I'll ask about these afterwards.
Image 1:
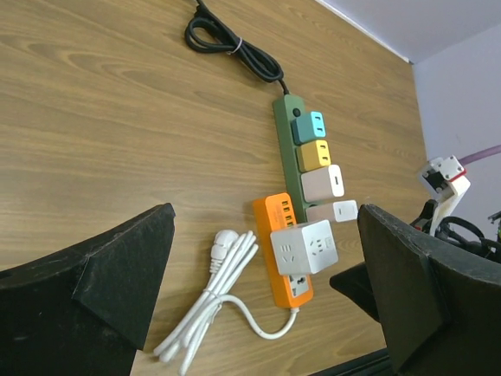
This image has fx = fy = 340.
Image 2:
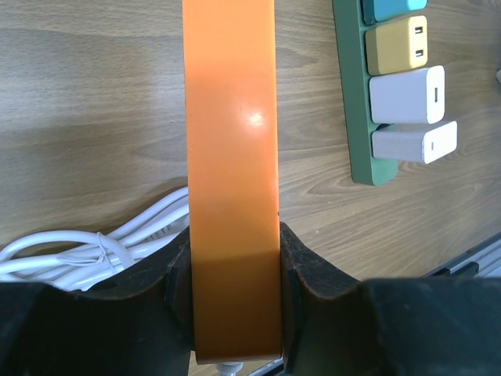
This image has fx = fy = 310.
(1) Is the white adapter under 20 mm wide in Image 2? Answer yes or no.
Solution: no
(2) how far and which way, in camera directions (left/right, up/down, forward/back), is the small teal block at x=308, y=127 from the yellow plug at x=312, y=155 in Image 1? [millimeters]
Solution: left 6 mm, up 43 mm, forward 6 mm
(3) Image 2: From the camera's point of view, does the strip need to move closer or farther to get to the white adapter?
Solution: farther
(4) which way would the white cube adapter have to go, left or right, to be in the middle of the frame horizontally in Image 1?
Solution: left
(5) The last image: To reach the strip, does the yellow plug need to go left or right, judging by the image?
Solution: left
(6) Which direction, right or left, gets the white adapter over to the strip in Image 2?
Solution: left
